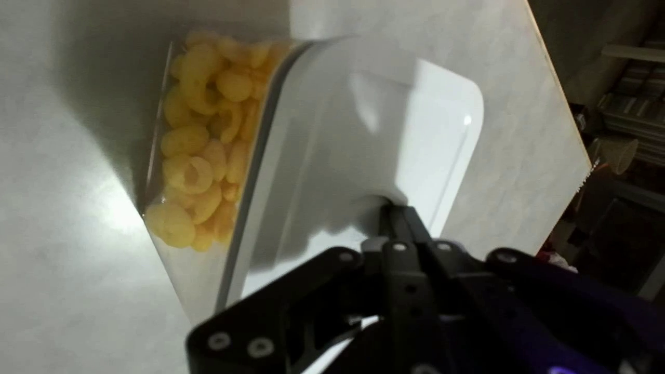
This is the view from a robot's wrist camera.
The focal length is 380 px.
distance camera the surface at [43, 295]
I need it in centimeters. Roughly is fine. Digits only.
25
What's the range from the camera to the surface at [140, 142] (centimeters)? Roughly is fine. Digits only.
24
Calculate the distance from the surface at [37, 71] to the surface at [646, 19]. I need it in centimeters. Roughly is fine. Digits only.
367
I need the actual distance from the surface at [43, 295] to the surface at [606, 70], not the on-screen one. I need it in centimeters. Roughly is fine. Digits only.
334
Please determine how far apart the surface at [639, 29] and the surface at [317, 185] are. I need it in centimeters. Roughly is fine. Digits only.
358
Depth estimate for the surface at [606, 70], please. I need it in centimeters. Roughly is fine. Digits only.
268
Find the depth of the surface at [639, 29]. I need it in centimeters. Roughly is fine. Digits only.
273
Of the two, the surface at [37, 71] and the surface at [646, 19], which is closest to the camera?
surface at [37, 71]
